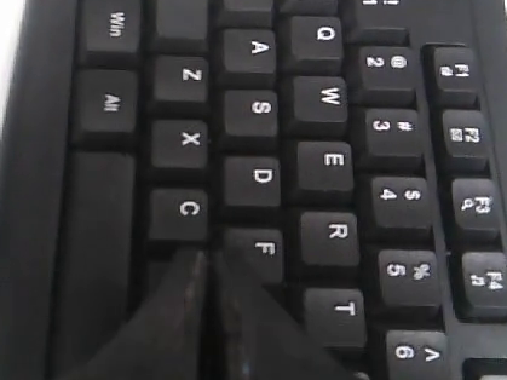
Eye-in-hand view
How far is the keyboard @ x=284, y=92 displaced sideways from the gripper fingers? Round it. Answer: 2 centimeters to the right
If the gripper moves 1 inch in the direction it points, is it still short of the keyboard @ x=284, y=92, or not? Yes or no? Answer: yes
